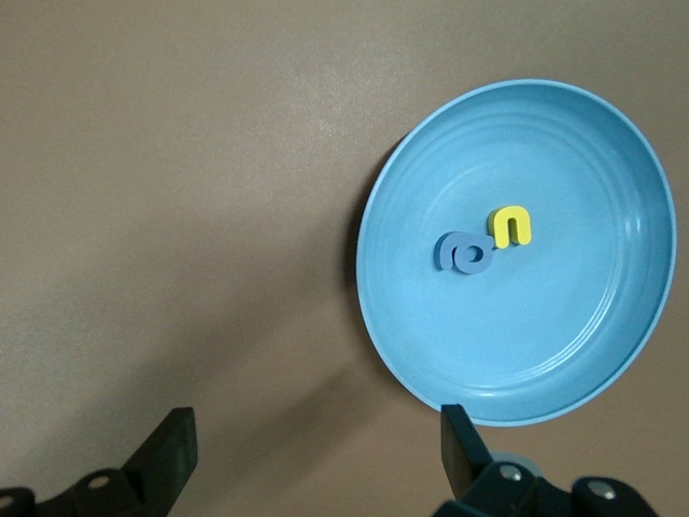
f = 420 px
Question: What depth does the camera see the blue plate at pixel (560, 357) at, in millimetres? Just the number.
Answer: 265

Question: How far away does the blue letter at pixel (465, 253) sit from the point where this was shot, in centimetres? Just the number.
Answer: 24.8

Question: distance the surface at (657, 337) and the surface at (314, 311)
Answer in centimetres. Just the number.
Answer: 24.0

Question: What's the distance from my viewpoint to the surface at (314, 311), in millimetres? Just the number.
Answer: 243

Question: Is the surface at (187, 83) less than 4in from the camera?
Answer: No

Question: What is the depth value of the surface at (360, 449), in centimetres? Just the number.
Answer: 25.9

